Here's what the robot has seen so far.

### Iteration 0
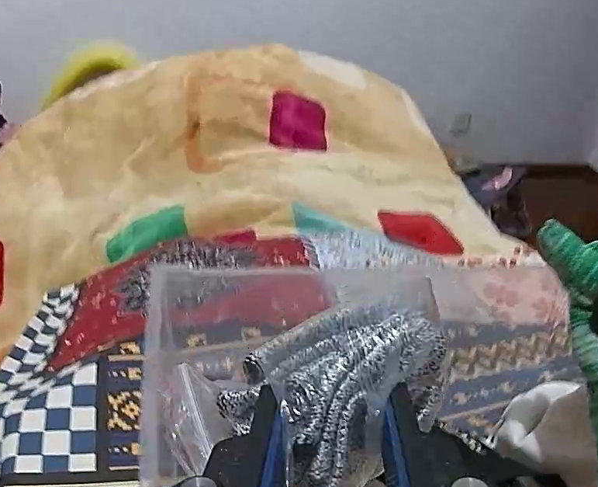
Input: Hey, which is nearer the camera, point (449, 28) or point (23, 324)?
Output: Point (23, 324)
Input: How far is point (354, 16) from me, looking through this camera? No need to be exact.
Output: 5 ft
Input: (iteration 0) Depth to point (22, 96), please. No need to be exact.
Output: 4 ft
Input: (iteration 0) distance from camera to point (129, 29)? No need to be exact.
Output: 4 ft

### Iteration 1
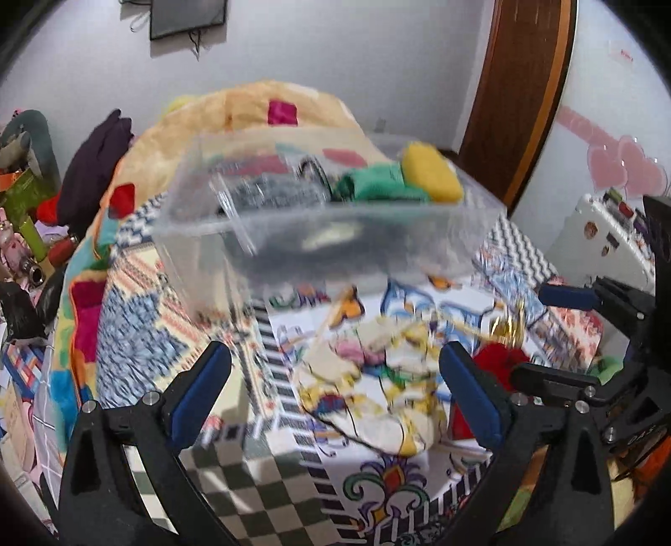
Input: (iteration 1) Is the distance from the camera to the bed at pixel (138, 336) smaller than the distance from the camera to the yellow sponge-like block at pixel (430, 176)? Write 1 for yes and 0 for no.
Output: 1
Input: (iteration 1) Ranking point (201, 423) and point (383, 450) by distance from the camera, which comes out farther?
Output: Point (383, 450)
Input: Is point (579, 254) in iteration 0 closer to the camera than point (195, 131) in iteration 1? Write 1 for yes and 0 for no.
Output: 1
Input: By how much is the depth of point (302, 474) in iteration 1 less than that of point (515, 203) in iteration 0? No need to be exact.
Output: 5 ft
